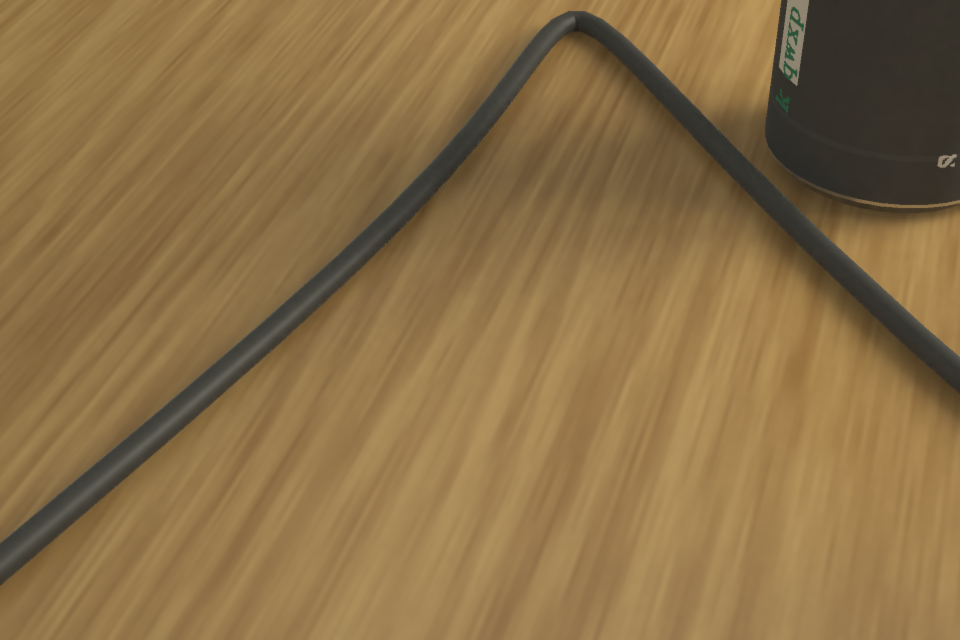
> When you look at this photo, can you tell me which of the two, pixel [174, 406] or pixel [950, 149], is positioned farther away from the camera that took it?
Pixel [950, 149] is the more distant one.
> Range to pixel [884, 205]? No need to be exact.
17 inches, roughly.
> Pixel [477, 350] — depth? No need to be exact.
It's 15 inches away.
